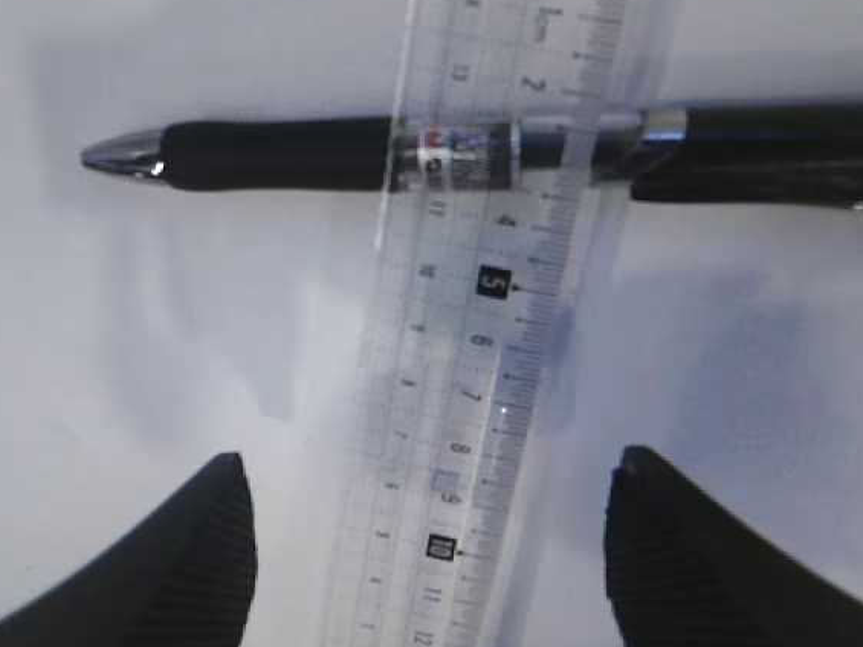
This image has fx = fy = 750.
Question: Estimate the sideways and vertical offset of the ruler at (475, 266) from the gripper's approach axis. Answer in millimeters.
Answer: Shift 9 millimeters right and 30 millimeters up.

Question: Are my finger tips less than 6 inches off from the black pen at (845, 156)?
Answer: Yes

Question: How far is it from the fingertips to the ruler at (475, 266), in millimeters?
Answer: I estimate 34 millimeters.

